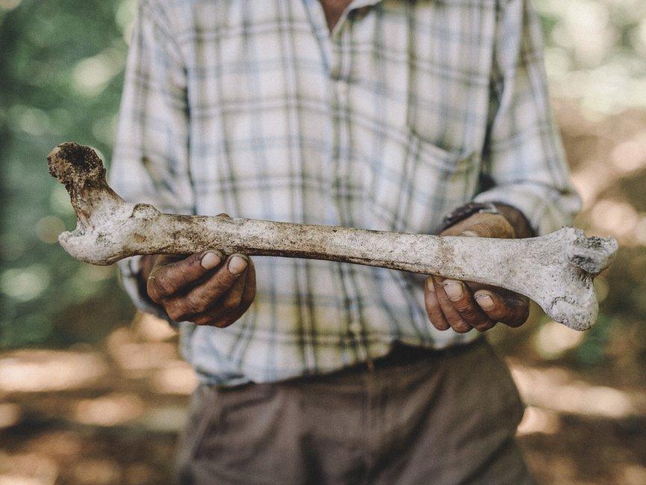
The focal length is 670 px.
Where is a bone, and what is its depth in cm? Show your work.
Pixel: (424, 254)
Edges: (75, 209), (599, 272)
Apparent size = √((599 − 75)² + (272 − 209)²) = 528 px
Real size ≈ 44.0 cm
Distance from the camera = focal length × real size / apparent size = 670 × 44.0 / 528 = 55.8 cm
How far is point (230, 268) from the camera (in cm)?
54.0
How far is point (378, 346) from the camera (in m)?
0.69
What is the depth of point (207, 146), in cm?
68.6
